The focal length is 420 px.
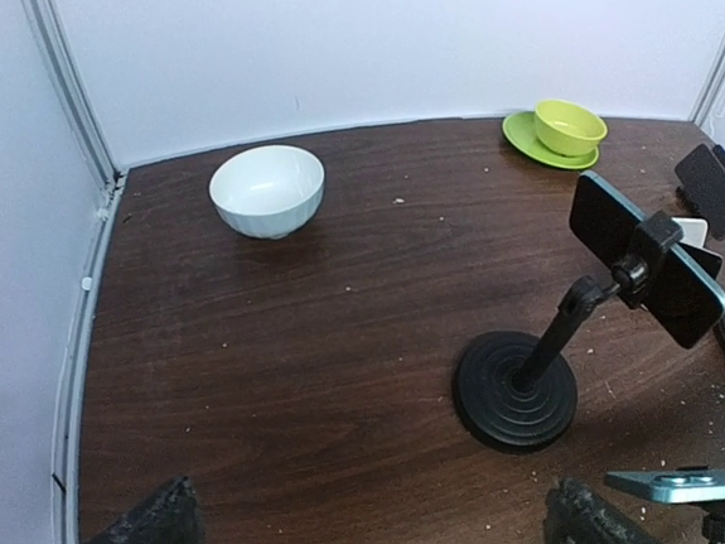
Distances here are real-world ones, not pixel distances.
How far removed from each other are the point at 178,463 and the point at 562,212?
0.503m

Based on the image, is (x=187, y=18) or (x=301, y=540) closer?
(x=301, y=540)

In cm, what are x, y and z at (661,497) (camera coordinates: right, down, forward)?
(13.1, 9.8, 13.6)

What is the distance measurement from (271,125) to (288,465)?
48.1 centimetres

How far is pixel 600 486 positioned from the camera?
0.927ft

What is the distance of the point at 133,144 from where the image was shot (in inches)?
22.22

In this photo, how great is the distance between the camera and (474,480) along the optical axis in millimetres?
296

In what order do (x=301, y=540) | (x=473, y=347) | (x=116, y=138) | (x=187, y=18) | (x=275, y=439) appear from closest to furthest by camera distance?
(x=301, y=540), (x=275, y=439), (x=473, y=347), (x=187, y=18), (x=116, y=138)

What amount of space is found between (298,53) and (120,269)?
363 mm

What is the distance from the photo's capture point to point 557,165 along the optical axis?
528 mm

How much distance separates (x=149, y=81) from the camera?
19.69 inches

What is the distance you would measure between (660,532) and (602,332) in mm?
204

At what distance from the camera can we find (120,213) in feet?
1.629

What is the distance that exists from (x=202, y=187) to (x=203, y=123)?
12.3 cm

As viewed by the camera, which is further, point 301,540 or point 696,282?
point 301,540

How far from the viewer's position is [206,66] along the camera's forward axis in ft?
1.669

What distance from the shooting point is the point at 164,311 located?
1.311 feet

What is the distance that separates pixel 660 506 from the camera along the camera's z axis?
263mm

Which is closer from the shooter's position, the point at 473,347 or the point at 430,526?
the point at 430,526

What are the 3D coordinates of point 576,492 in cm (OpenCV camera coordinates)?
(4.8, 4.9, 7.8)

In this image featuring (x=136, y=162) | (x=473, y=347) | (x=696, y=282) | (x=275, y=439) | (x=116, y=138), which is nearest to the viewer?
(x=696, y=282)

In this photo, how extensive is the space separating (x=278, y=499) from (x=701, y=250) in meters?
0.474

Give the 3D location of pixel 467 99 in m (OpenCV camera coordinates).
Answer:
(0.168, -0.280, 0.634)
